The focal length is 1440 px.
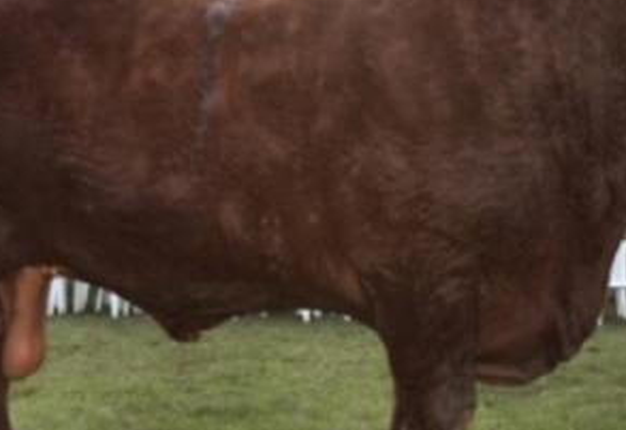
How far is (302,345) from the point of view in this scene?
475 inches

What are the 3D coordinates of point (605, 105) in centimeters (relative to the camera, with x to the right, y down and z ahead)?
(106, -39, 514)

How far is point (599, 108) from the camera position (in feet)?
16.9

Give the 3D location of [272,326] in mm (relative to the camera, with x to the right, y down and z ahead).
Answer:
(-393, 1090, 14253)

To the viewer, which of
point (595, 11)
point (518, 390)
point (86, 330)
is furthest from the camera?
point (86, 330)

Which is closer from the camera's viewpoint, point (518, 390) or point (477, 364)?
point (477, 364)

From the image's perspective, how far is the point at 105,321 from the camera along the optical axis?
14698 millimetres

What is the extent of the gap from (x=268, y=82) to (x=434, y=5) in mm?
685

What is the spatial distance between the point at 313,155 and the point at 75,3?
1202mm

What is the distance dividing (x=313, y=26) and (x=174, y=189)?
80 centimetres

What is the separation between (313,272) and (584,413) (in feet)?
10.4

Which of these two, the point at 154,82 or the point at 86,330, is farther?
the point at 86,330

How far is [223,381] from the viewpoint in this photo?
971 centimetres

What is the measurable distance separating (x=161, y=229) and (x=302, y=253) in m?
0.54

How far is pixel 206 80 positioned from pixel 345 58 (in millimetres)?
529

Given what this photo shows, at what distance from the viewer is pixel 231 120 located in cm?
534

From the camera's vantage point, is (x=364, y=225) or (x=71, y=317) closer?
(x=364, y=225)

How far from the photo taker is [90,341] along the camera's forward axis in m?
12.6

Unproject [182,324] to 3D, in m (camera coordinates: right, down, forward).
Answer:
(-0.51, 0.43, 5.71)

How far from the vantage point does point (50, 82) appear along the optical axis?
556 cm

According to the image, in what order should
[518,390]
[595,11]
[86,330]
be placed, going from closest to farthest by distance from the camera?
[595,11] → [518,390] → [86,330]

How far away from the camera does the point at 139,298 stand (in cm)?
567

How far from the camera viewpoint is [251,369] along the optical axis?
1042cm
